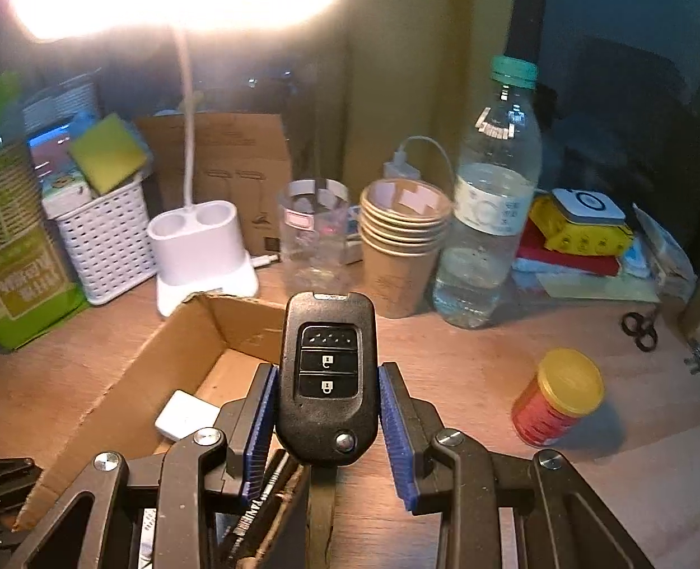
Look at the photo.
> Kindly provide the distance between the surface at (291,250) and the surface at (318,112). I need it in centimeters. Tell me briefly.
distance from the surface at (291,250) to the surface at (318,112) is roughly 19.6 cm
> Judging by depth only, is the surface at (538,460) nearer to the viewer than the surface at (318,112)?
Yes
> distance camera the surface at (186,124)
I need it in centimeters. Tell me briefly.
From where the picture was taken, the surface at (186,124) is about 23.4 cm away.
